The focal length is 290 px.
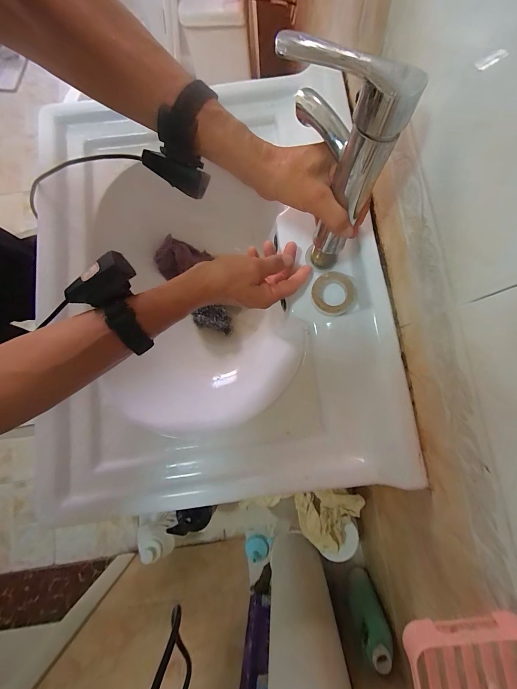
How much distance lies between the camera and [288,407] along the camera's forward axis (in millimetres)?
414

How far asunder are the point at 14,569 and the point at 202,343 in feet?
4.409

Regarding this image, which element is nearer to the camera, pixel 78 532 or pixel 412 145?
pixel 412 145

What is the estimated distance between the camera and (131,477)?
0.395m

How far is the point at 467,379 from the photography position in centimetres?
22.9

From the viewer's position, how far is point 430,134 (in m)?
0.222

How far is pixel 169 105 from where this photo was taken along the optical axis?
0.261m

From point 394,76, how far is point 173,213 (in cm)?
40.2

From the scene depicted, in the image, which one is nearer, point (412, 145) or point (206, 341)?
point (412, 145)

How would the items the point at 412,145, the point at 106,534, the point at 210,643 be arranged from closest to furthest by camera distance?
the point at 412,145
the point at 210,643
the point at 106,534

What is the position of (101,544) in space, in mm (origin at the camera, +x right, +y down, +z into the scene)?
(-586, 749, 1202)

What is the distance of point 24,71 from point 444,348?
2.190 m

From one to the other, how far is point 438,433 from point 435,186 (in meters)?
0.237

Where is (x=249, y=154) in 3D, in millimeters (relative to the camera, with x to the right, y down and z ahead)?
(-7, -196, 278)

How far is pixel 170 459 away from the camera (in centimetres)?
40.3

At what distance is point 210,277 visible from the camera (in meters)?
0.328

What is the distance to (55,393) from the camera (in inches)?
11.72

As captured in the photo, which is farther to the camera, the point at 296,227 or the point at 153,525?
the point at 153,525

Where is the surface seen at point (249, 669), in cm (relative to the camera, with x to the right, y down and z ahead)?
(-1.2, 62.2, 61.1)

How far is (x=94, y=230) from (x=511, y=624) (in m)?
0.640

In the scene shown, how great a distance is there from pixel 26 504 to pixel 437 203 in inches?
62.55

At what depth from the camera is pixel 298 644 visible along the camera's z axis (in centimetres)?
52.5

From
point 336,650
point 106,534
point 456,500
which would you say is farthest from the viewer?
point 106,534
